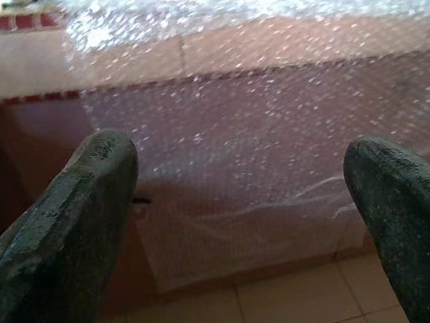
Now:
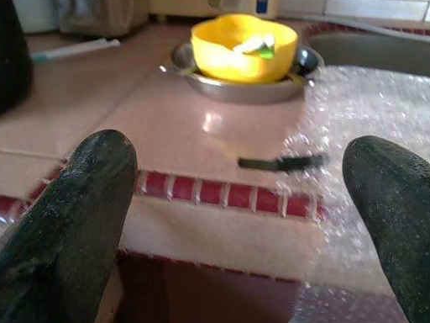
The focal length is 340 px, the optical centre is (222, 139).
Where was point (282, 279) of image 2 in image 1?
[70, 91]
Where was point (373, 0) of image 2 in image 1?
out of view
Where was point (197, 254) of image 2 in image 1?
out of view
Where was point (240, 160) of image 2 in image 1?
[3, 5]
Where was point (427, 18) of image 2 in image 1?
out of view
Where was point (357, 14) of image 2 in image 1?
out of view
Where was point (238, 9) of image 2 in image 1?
out of view
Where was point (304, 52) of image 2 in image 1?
out of view
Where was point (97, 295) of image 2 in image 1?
on the gripper
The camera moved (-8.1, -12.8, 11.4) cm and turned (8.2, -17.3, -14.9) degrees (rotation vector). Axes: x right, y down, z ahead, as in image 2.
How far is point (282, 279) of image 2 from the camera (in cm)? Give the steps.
In image 1: (70, 91)
Lens distortion: small
Without the rotation = (70, 91) rotated by (-8.2, 17.3, 14.9) degrees = (191, 120)
Shift in y = 120 - 279 = -159 px
Pixels from centre = 120 - 139 = -19 px
Depth = (focal length * move down - pixels from centre * move ahead) / shift = (340 * (-12.8) - (-19) * 11.4) / (-159) = (-4352 - (-216.6)) / (-159) = -4135.4 / (-159) = 26.0 cm
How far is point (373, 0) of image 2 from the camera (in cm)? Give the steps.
In image 1: out of view, so can't triangulate
Depth by eye ~ 65.3 cm
